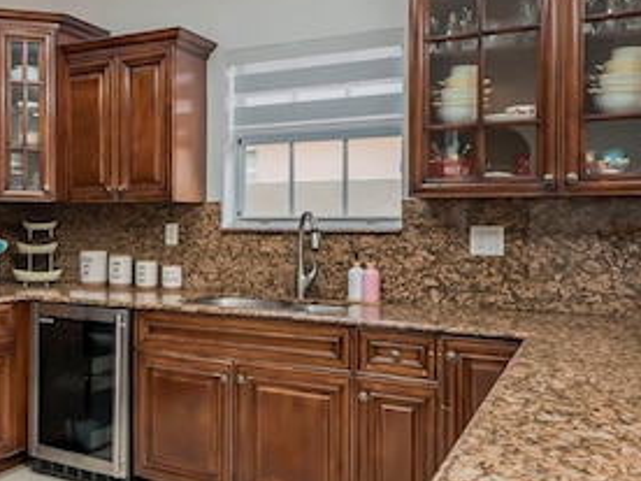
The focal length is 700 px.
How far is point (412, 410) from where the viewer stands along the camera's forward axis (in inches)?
109

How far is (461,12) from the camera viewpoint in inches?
118

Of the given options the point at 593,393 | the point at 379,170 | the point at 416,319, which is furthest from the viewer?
the point at 379,170

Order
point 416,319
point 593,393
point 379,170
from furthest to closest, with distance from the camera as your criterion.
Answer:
point 379,170 → point 416,319 → point 593,393

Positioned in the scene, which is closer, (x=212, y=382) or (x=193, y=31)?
(x=212, y=382)

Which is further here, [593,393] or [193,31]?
[193,31]

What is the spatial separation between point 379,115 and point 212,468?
72.9 inches

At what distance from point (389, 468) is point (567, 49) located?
1718 millimetres

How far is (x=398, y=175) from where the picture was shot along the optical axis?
11.5 ft

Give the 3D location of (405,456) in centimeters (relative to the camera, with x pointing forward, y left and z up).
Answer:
(278, -30, -83)

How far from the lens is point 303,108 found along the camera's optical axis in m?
3.68

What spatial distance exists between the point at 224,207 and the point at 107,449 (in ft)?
4.50

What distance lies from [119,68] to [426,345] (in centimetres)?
211

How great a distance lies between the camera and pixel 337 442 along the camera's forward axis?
287 centimetres

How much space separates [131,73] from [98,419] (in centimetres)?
177

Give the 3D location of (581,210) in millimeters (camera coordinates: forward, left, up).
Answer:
(3105, -1036, 123)

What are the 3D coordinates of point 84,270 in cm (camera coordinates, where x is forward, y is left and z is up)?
(385, 136, -17)

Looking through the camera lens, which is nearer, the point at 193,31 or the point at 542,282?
the point at 542,282

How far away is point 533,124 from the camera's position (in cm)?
289

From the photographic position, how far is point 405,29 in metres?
3.41

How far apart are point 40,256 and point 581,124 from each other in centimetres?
298

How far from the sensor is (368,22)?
3.48m

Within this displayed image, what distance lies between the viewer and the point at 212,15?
378 centimetres
